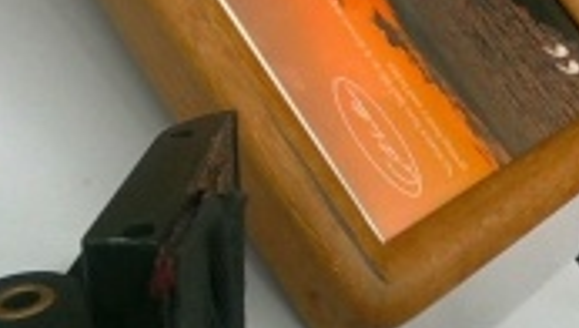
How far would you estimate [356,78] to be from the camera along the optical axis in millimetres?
156

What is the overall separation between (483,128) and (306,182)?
47 mm

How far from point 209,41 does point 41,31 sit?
2.49 inches

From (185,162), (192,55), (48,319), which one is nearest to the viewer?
(48,319)

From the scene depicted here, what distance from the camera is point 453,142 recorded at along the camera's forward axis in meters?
0.156

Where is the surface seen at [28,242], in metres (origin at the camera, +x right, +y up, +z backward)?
(-0.052, -0.016, -0.151)

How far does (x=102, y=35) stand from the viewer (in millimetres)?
191

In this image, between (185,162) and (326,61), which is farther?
(326,61)

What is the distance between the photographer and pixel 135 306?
74mm

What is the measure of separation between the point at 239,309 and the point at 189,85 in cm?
6.5

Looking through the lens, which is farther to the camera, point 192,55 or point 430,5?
point 430,5

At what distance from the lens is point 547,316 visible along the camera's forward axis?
162 millimetres

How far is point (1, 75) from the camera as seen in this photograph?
0.177 metres

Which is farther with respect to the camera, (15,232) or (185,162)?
(15,232)

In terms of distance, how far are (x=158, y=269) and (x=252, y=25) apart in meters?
0.090

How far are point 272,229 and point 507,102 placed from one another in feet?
0.214

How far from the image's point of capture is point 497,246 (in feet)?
0.485

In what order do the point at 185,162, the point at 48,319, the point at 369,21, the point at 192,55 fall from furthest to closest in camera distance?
the point at 369,21 > the point at 192,55 > the point at 185,162 > the point at 48,319

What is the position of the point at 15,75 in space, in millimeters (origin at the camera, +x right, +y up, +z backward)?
(-64, 21, -178)

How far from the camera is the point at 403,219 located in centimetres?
14.3

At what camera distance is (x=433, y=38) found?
16.8 centimetres

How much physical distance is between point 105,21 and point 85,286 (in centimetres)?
13.3

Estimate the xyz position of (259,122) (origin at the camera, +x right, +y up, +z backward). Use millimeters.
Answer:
(-5, 8, -141)
